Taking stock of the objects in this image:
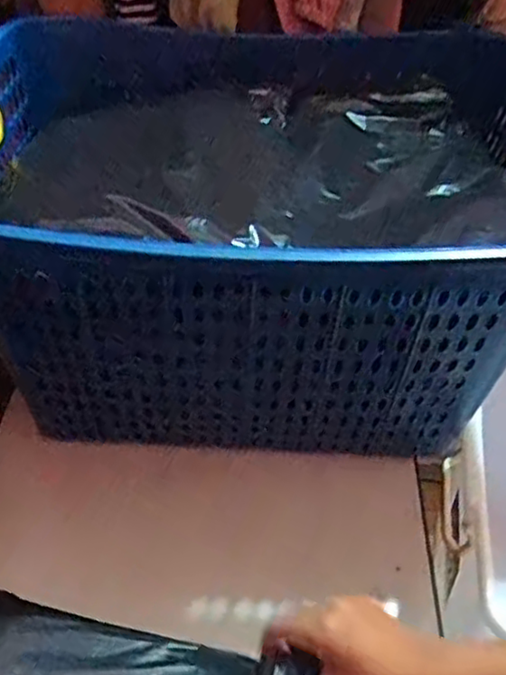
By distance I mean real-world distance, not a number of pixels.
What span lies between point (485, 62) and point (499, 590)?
0.657 m

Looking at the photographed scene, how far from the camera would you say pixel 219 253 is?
0.475 m

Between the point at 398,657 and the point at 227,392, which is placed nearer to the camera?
the point at 398,657

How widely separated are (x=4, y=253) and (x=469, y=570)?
0.512 metres

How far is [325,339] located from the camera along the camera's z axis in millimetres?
556

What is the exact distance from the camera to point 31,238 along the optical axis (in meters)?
0.469

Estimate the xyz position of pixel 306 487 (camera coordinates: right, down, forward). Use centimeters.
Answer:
(5.7, 16.1, 72.1)

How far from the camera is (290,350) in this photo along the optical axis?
22.25 inches

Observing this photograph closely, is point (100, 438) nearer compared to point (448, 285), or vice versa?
point (448, 285)

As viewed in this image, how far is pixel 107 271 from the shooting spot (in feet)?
1.639

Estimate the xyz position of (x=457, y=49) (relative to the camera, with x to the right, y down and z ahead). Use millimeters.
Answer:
(204, -287, 702)

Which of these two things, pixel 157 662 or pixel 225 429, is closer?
pixel 157 662

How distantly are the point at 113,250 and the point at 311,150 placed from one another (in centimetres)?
27.5

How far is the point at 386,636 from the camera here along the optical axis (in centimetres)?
46.0

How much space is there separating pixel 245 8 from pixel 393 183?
0.340 metres

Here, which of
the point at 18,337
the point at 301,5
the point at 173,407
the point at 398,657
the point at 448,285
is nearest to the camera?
the point at 398,657

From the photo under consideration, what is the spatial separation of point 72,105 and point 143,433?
1.266 ft

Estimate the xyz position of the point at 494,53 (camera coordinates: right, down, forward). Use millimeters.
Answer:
(237, -278, 693)

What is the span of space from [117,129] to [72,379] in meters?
0.317

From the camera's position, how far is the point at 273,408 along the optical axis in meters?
0.627

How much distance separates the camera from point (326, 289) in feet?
1.664

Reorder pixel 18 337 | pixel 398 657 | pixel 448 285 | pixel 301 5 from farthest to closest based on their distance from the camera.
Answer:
1. pixel 301 5
2. pixel 18 337
3. pixel 448 285
4. pixel 398 657

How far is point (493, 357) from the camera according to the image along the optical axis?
582 mm
